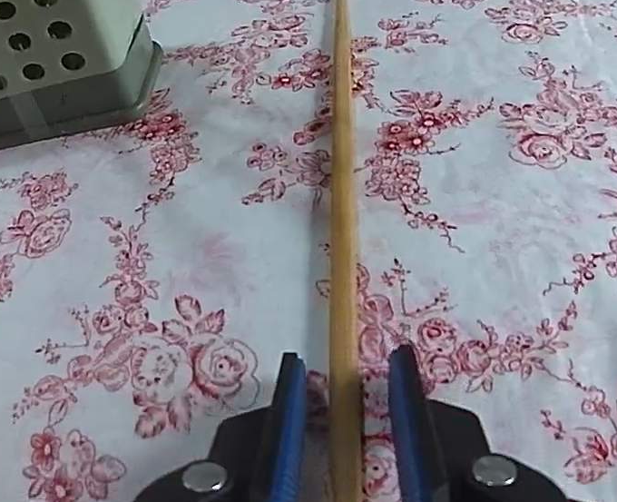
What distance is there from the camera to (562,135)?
17.7 centimetres

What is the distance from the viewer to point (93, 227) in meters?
0.175

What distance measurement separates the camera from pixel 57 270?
16.5cm

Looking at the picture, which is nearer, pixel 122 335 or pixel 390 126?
pixel 122 335

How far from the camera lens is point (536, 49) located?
0.693ft

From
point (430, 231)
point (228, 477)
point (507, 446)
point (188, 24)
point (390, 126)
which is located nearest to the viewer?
point (228, 477)

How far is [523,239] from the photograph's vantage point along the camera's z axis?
0.497 feet

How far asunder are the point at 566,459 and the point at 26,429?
0.446 feet

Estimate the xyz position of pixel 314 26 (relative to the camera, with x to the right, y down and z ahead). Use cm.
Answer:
(0.2, -10.0, 23.6)

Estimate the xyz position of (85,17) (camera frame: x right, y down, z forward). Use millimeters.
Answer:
(-80, -81, 173)

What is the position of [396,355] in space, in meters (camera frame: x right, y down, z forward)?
(0.019, 0.022, 0.117)

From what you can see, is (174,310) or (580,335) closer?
(580,335)

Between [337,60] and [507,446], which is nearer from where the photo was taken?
[507,446]

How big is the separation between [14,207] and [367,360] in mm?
141

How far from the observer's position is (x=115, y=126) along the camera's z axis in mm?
210

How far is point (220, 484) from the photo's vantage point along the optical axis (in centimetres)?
7.5

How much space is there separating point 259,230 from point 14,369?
85mm

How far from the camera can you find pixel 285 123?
0.195 m

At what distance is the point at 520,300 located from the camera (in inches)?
5.47

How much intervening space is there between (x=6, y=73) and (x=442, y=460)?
0.201 m

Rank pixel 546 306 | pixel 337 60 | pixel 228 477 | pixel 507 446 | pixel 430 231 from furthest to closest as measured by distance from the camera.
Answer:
pixel 337 60
pixel 430 231
pixel 546 306
pixel 507 446
pixel 228 477

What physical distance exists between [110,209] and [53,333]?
48 millimetres

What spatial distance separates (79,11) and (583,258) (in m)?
0.182
